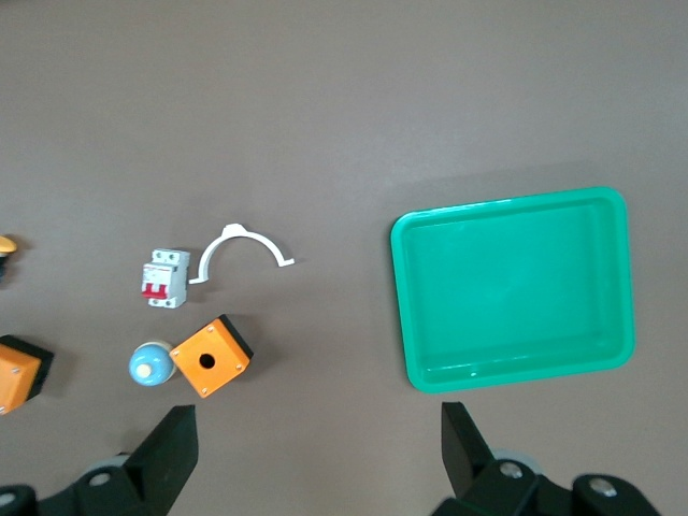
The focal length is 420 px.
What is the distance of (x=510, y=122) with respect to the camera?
0.587 m

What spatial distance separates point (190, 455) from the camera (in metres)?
0.142

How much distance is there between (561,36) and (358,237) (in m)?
0.398

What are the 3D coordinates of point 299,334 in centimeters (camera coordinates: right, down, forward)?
(-7.0, 11.1, 61.7)

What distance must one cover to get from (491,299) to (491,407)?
16.9cm

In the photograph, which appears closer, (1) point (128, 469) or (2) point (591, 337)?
(1) point (128, 469)

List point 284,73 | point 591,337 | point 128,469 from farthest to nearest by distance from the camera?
point 591,337 → point 284,73 → point 128,469

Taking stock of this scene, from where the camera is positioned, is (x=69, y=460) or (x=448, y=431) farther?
(x=69, y=460)

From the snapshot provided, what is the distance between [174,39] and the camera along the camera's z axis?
1.869ft

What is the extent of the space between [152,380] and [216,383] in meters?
0.106

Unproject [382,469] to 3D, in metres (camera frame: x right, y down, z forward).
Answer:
(0.055, 0.325, 0.641)

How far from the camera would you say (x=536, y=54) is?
1.892 feet

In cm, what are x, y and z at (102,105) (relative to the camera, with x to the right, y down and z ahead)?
(-34.2, -21.6, 57.8)

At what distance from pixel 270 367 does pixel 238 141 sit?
332 mm

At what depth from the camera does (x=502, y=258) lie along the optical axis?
60.6cm

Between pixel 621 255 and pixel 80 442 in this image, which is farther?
pixel 80 442

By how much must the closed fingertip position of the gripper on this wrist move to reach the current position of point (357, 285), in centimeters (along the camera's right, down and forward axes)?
(2.7, -2.2, 44.6)

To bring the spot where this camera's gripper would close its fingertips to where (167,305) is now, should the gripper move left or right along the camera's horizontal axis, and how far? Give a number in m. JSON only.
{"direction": "left", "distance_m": 0.230}

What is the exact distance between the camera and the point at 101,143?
584 mm

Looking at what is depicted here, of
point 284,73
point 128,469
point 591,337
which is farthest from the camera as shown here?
point 591,337

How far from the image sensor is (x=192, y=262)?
0.604 metres

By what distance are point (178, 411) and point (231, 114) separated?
1.702 ft

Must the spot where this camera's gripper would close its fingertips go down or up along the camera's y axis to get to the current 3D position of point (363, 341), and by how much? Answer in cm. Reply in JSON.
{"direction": "down", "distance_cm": 6.2}

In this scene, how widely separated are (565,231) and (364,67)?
372mm

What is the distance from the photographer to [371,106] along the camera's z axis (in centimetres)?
58.3

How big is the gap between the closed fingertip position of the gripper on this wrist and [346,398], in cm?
48.8

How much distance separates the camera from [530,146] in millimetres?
591
